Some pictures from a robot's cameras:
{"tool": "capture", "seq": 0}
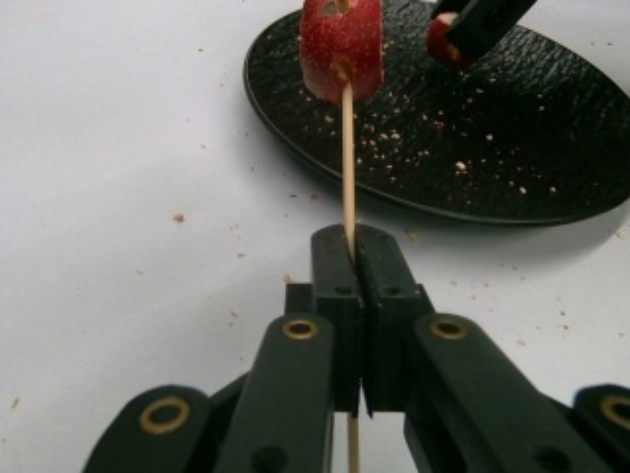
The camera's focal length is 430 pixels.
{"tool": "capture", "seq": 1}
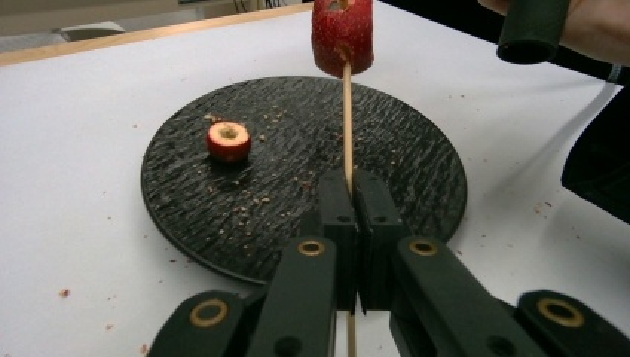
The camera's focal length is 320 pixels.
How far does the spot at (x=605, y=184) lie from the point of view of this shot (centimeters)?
17.1
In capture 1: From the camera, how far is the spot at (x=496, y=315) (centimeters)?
5.0
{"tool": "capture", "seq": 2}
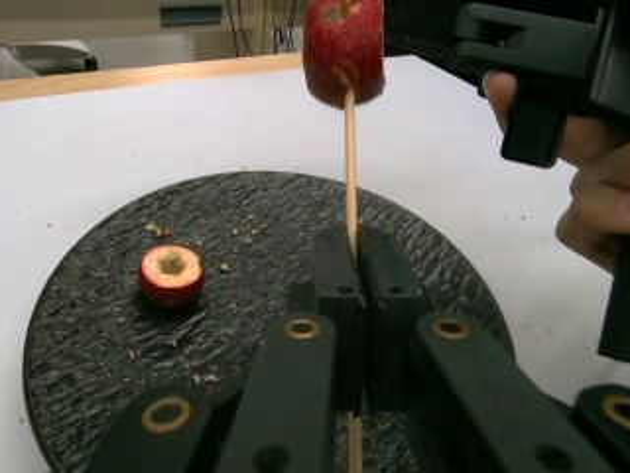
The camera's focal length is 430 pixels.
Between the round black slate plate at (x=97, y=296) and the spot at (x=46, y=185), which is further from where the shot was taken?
spot at (x=46, y=185)
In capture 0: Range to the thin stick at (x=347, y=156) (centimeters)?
10.9
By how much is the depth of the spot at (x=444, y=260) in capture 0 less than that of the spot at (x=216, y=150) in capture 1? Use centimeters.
3.4
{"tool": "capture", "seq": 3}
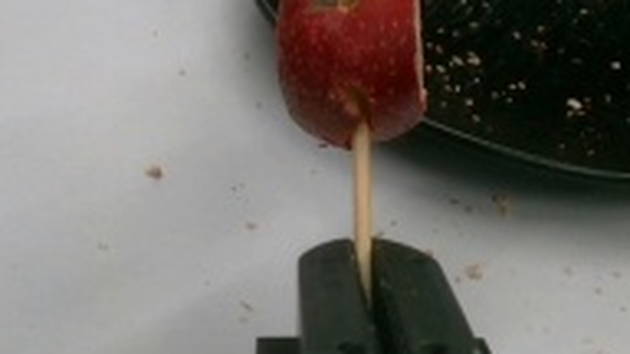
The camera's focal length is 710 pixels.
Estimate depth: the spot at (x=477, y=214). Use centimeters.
20.0
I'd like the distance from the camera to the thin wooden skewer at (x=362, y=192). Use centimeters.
11.3
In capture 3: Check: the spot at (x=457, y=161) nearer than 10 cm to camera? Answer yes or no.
no
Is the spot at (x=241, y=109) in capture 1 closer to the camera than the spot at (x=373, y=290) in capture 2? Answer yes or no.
no
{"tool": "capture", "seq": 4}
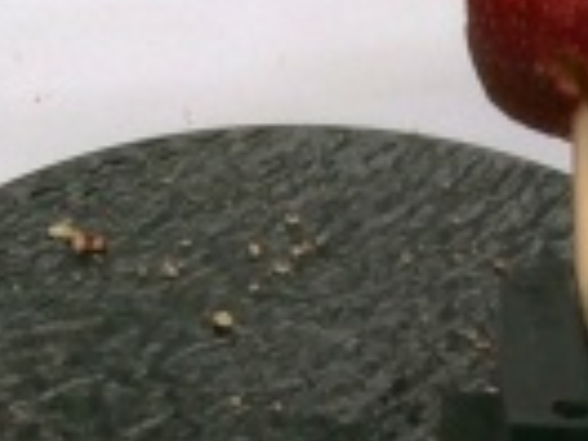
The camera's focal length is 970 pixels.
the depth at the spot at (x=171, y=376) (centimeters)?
21.3
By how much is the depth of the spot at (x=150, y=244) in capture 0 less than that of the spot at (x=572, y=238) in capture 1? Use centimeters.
4.1
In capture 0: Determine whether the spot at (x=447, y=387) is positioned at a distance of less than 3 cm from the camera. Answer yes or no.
no
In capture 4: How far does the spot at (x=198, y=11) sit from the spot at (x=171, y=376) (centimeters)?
22.0
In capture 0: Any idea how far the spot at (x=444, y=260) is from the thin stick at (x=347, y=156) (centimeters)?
8.6
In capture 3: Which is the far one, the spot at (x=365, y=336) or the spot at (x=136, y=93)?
spot at (x=136, y=93)
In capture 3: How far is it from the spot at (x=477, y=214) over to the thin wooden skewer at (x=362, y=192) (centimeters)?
9.5
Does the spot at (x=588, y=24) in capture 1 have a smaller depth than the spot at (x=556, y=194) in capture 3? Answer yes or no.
yes
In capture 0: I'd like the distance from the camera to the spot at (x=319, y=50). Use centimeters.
10.8
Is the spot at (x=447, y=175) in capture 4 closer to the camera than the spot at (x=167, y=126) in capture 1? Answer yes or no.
no
